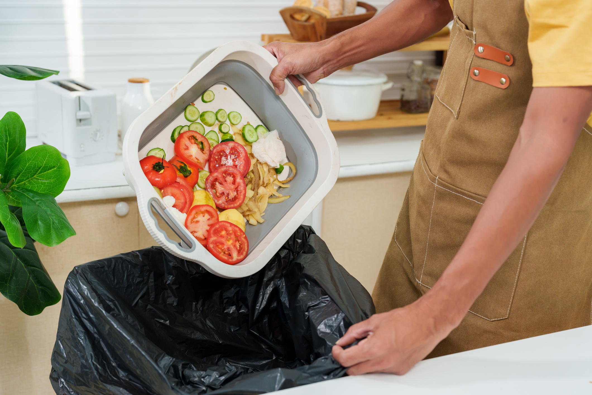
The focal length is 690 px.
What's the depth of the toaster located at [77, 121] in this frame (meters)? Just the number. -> 1.516
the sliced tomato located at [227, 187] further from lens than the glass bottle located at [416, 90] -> no
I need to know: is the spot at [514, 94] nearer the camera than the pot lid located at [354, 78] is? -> yes
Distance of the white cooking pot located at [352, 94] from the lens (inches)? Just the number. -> 68.1
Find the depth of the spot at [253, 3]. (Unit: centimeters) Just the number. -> 182.8
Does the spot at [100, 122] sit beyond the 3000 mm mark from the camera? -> no
